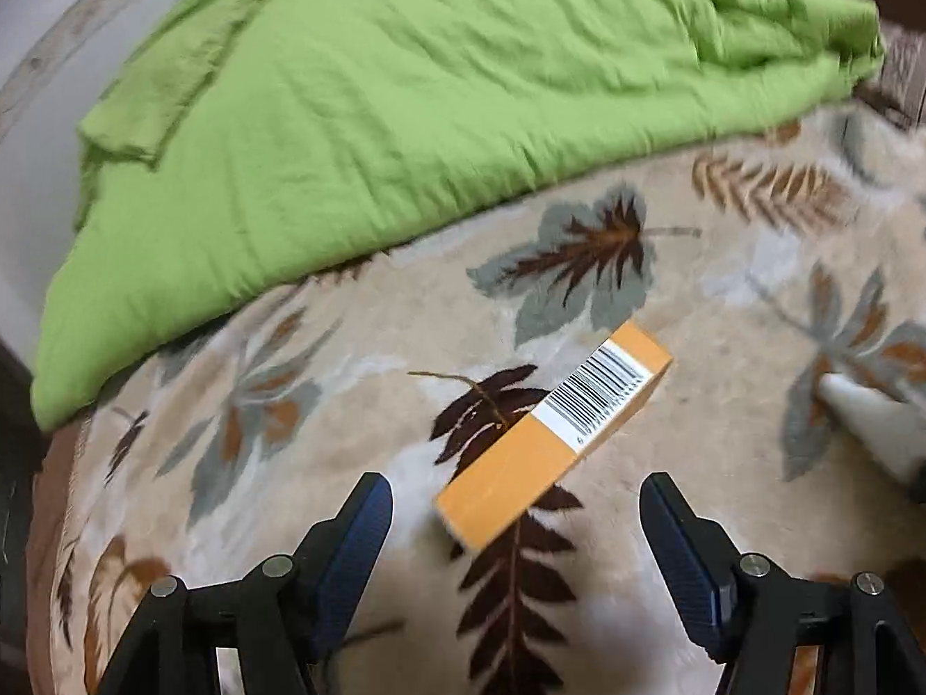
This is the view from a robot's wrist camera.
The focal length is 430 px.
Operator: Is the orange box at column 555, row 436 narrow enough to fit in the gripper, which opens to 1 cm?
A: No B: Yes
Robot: A
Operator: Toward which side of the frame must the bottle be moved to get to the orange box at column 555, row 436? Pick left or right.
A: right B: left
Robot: B
